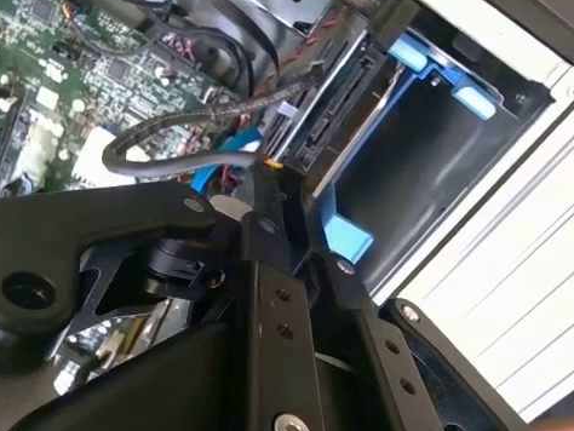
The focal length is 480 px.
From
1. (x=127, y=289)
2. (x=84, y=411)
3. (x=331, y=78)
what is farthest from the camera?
(x=331, y=78)

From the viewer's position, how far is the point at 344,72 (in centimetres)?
18.6

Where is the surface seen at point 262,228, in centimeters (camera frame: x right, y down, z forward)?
(-0.6, 0.3, 12.1)

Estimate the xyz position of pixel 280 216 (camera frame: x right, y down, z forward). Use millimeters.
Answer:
(-2, 0, 134)

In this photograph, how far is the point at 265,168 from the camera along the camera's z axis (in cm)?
16.2

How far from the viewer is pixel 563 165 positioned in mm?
348

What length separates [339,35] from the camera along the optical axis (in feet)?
0.694

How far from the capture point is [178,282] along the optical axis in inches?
4.38

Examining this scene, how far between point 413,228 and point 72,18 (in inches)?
9.80

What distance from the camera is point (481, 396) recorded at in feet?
0.329

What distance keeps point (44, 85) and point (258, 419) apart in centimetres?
33.0

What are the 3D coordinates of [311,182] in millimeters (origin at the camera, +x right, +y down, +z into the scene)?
(10, -14, 205)

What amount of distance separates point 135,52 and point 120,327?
0.232 m

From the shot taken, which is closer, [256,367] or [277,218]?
[256,367]

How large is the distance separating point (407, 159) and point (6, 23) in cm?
27.5

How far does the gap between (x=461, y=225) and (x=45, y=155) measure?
0.976ft

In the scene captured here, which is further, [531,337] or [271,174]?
[531,337]

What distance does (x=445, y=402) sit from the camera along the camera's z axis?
0.105m

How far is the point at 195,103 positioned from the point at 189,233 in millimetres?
235

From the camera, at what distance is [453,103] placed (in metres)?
0.253

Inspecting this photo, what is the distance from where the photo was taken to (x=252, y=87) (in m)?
0.319

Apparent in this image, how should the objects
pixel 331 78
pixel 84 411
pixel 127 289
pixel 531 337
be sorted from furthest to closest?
pixel 531 337 > pixel 331 78 > pixel 127 289 > pixel 84 411

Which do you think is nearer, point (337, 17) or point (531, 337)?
point (337, 17)
